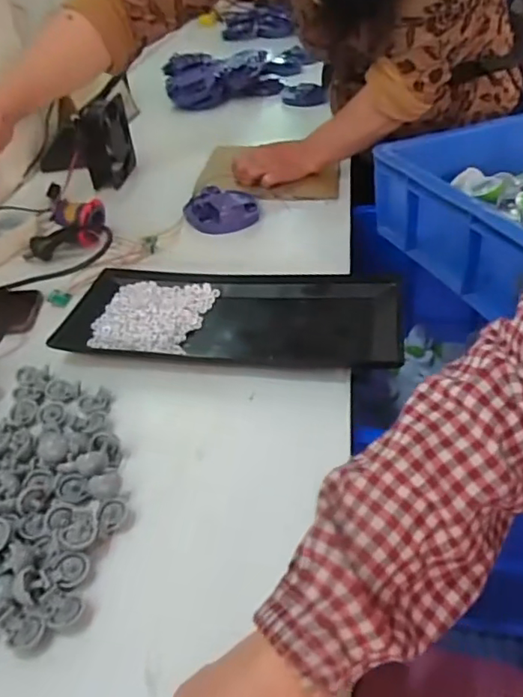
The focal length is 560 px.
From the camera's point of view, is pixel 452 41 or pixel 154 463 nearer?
pixel 154 463

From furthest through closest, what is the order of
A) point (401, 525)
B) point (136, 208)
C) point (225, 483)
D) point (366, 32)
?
point (136, 208) > point (366, 32) > point (225, 483) > point (401, 525)

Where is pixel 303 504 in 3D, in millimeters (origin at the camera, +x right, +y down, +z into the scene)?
(34, 127, 452)

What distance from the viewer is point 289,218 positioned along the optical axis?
2.601 ft

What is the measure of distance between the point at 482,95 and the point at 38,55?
625 mm

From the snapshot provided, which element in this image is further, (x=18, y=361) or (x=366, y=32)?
(x=366, y=32)

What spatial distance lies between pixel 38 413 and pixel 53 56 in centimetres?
52.5

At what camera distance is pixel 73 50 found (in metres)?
0.778

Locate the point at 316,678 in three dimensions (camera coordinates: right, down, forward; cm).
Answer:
(2.6, 15.3, 25.5)

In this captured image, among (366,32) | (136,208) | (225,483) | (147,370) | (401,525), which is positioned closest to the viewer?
(401,525)

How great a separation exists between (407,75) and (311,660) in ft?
2.264

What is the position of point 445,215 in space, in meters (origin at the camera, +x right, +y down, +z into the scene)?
(0.204, -0.147, 0.614)

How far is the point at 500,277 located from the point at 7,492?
50.3 centimetres

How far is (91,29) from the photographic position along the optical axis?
765 mm

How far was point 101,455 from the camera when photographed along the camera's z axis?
1.501 ft

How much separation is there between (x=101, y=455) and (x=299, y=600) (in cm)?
23.8

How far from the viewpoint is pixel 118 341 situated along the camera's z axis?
581 mm

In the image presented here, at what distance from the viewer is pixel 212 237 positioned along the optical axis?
0.775m

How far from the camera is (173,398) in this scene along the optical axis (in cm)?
53.5

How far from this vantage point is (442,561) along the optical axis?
0.970ft

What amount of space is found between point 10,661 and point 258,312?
0.393m

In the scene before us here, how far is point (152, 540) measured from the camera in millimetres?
425

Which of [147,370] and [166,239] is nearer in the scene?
[147,370]
